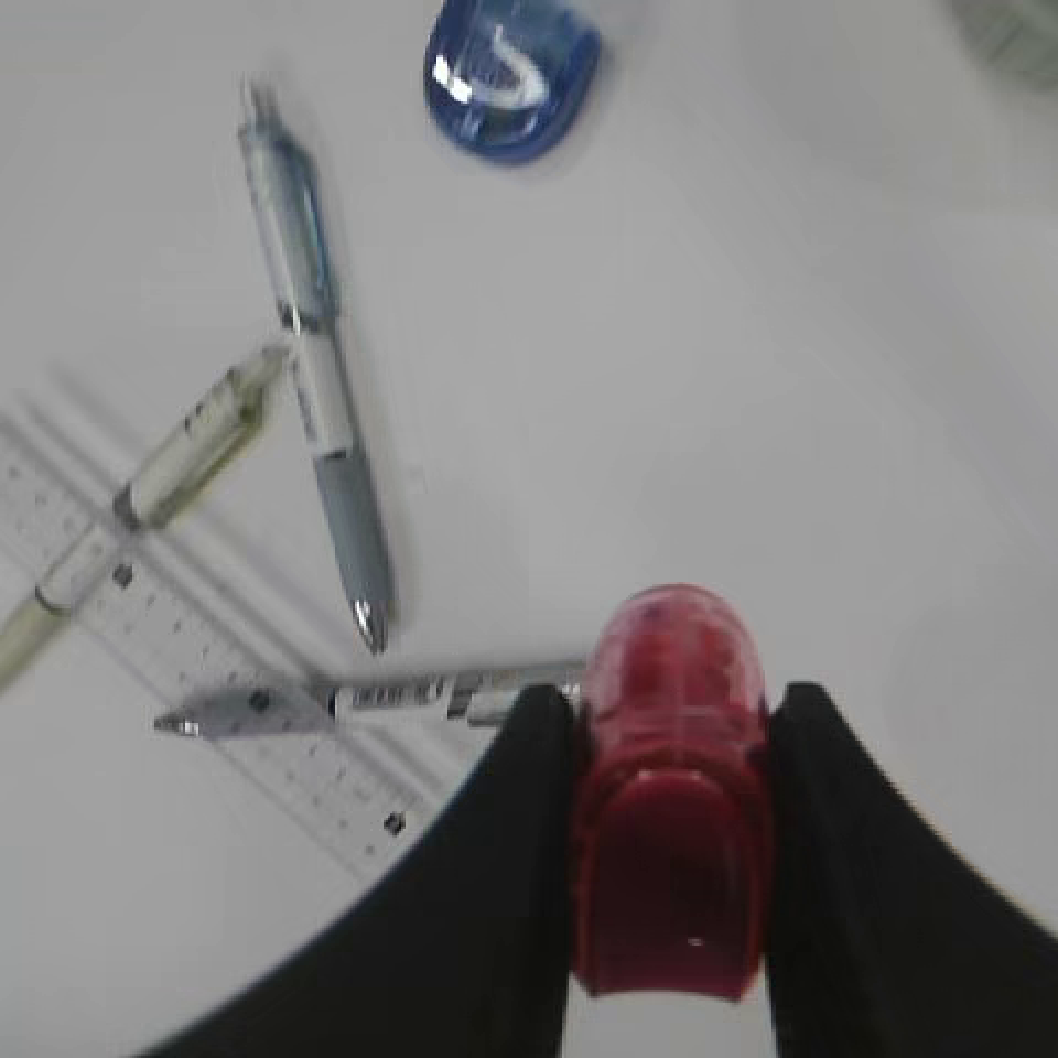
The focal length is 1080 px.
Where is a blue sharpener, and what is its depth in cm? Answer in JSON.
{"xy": [512, 73], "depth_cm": 26.2}
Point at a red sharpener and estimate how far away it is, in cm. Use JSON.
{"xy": [666, 884], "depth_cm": 9.7}
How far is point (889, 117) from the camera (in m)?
0.268
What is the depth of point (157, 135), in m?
0.289
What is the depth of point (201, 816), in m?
0.323
